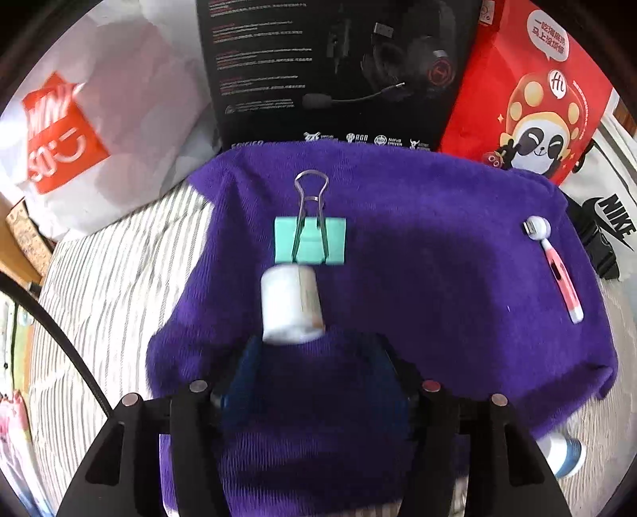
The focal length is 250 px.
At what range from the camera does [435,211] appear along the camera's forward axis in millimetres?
170

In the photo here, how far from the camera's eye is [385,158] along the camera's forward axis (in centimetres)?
15.9

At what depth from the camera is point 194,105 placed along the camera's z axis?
0.473 feet

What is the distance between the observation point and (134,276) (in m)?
0.147

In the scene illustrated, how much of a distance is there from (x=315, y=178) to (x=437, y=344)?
135 mm

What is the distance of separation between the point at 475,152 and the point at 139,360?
1.063 ft

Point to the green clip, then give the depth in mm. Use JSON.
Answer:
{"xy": [311, 241], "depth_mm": 139}

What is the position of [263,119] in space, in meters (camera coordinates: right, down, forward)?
(-0.041, -0.127, 0.166)

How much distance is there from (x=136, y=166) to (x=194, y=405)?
16.9 cm

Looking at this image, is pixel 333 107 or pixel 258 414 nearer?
pixel 258 414

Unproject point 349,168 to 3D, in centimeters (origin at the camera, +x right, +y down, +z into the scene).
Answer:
(2.5, -7.7, 16.2)

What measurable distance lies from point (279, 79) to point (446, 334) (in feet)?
0.685

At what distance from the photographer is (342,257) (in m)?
0.144

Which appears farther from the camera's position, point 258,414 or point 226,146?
point 226,146

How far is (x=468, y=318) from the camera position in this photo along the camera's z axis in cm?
13.2

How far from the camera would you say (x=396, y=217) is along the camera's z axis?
165mm

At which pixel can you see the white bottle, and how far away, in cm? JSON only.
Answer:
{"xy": [289, 306], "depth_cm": 10.7}

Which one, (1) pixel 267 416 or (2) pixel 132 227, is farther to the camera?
(2) pixel 132 227

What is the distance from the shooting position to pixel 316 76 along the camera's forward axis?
137mm

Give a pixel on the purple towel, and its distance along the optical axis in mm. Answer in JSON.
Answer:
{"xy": [438, 278], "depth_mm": 144}
